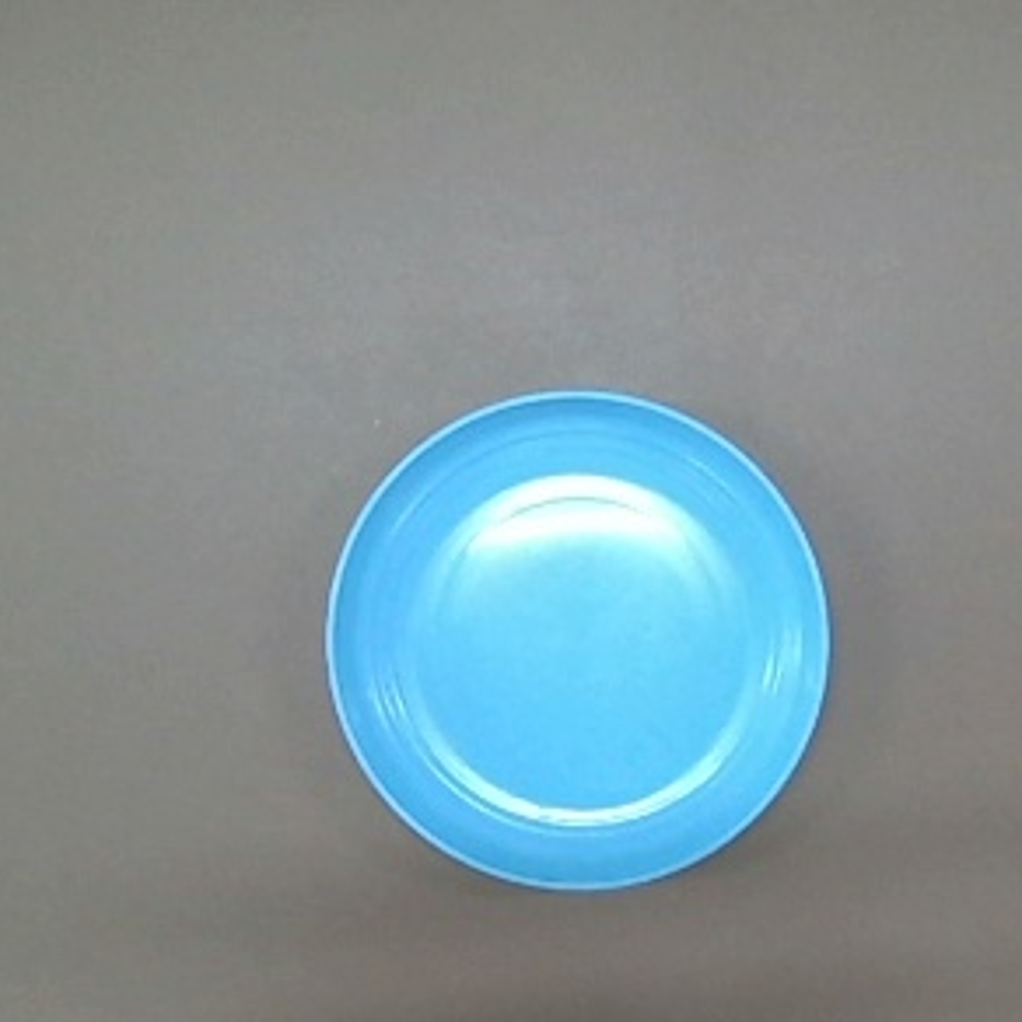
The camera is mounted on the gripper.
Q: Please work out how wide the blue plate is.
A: 19.6 cm
